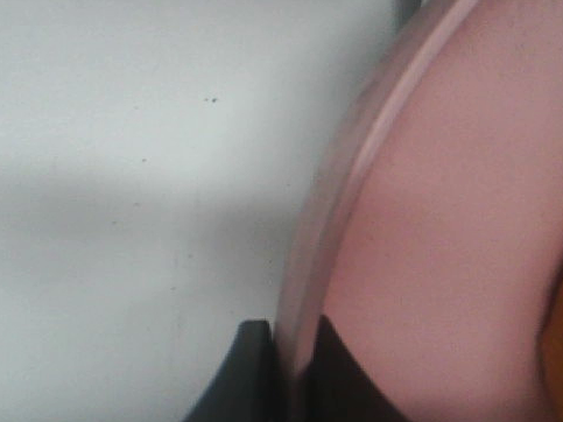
**Question:** As seen in the photo, which lies farther from the camera: the spot at 42,268 or the spot at 296,197?
**Answer:** The spot at 296,197.

**Question:** In this image, which is closer: the spot at 166,413 or the spot at 508,360?
**Answer:** The spot at 508,360.

**Question:** Distance from the spot at 74,274 to the spot at 42,268?
**Answer:** 8 mm.

**Question:** Based on this photo, what's the distance between the spot at 44,126 and the spot at 508,360?
**Answer:** 136 mm.

**Question:** Give the depth of the spot at 74,274 relative to the camera.
**Answer:** 162 mm.

**Question:** distance camera the spot at 41,387
**Answer:** 164 mm.

**Question:** What depth would a depth sensor at the camera report for the spot at 44,126?
**Answer:** 150 mm.

